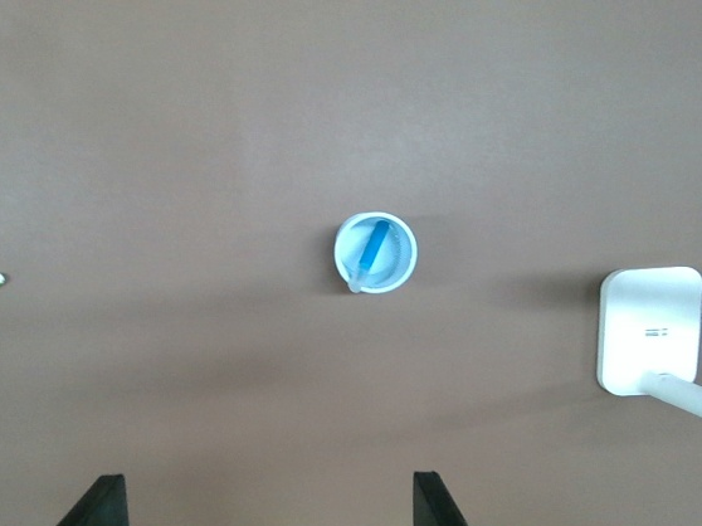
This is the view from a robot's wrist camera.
> What's the distance to the blue marker seen at column 381, row 227 from the camera position?
Options: 57.3 cm | 33.0 cm | 11.0 cm | 19.0 cm
57.3 cm
> how far left-right is the blue marker seen at column 381, row 227 relative to the hand
Options: left 10.8 cm | right 10.8 cm
right 10.8 cm
> vertical distance from gripper axis to the blue marker seen at column 381, row 227 (gripper frame)?
Options: down 10.2 cm | up 10.2 cm
up 10.2 cm
